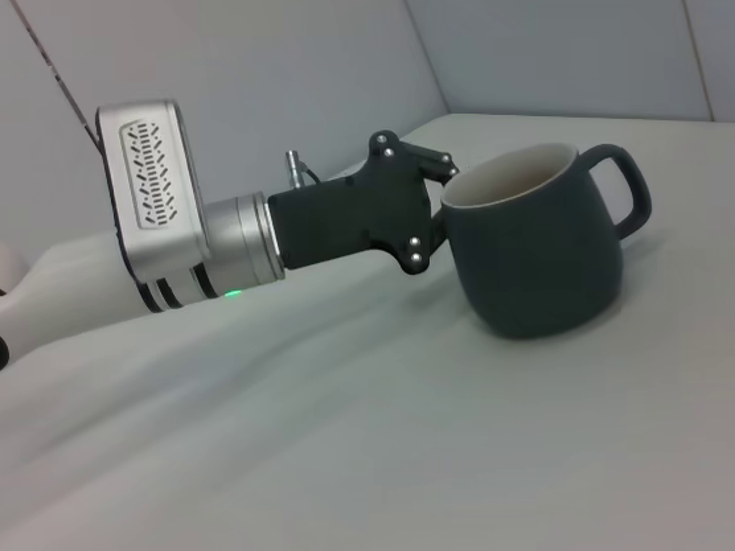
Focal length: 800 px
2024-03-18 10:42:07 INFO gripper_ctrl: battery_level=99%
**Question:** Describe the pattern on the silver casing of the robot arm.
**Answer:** It has rows of short, dark slanted slots inside a rounded rectangular panel.

**Question:** Of pixel (394, 123) and the cup near (540, 235), which has the smaller depth?
**Answer:** cup near (540, 235)

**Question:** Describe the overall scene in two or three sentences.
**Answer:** A white and silver robot arm with a black gripper reaches in from the left over a plain, pale surface. The gripper is at the side of a dark mug with a light interior, whose handle points away to the right. Plain grey panels stand in the background.

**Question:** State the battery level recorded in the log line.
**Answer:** The recorded battery level is 99%.

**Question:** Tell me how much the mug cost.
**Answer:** Can't tell from the photo.

